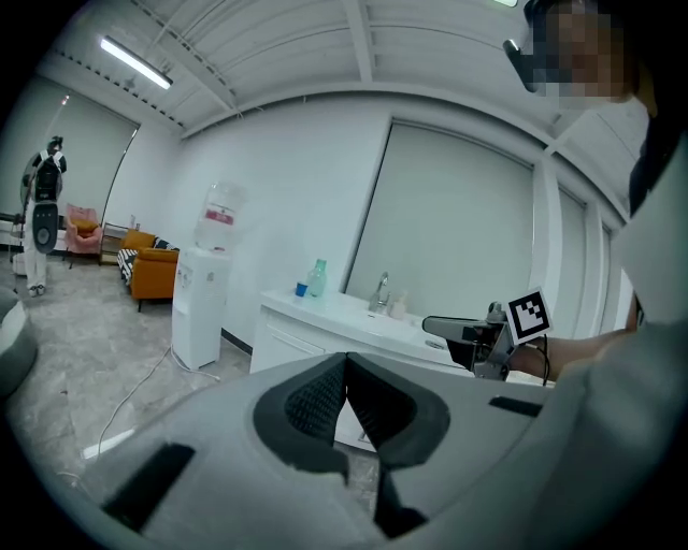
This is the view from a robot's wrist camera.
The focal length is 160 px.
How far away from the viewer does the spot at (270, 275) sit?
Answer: Approx. 125.4 centimetres
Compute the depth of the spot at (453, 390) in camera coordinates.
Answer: Approx. 5.5 centimetres
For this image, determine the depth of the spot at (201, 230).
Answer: Approx. 81.3 centimetres
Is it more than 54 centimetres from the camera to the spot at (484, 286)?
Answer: Yes
